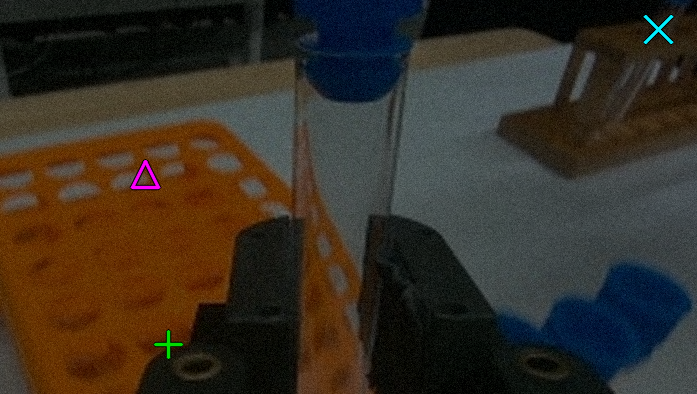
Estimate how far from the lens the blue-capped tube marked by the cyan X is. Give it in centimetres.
41.3

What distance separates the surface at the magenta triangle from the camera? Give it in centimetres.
26.5

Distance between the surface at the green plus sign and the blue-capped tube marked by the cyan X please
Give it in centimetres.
36.5

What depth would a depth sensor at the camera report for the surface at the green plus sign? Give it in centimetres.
18.7

